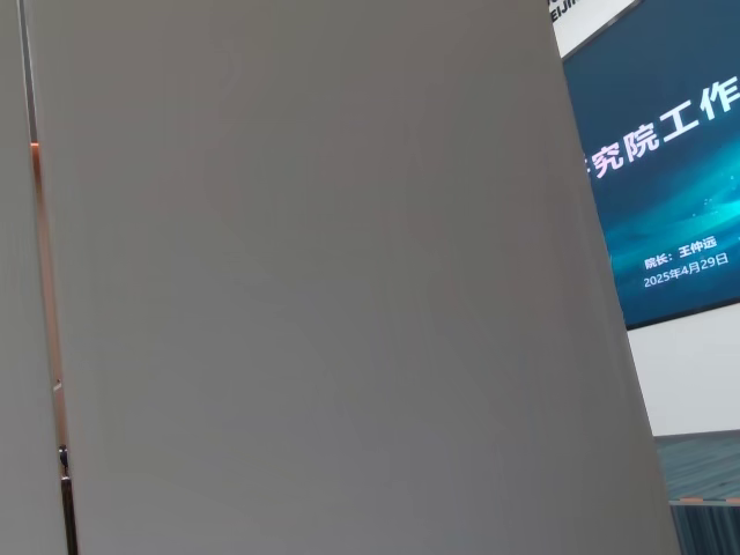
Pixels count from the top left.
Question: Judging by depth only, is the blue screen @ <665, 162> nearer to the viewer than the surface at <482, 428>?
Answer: no

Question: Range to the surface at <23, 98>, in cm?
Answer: Close to 37.0 centimetres.

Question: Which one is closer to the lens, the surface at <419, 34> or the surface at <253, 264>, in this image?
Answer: That's the surface at <253, 264>.

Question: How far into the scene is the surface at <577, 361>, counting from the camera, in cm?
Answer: Roughly 51.3 centimetres.

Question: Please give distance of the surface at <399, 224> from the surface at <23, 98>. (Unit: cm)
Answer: Roughly 22.7 centimetres.

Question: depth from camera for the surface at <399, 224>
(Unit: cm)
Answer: Looks like 46.1 centimetres.

